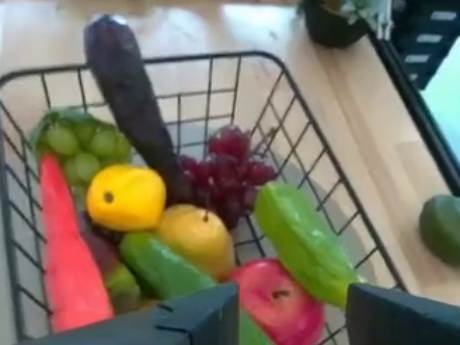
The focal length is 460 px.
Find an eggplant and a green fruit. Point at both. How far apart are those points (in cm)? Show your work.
Eggplant: at (115, 61), depth ≈ 30.8 cm
Green fruit: at (305, 241), depth ≈ 31.5 cm
Offset across the image ≈ 17.9 cm
Depth offset = 31.5 - 30.8 = 0.7 cm
Straight-line distance = √(offset across the image² + depth offset²) = √(17.9² + 0.7²) = 17.9 cm
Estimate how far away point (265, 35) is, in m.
0.633
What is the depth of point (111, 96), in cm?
32.2
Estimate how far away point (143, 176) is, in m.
0.324
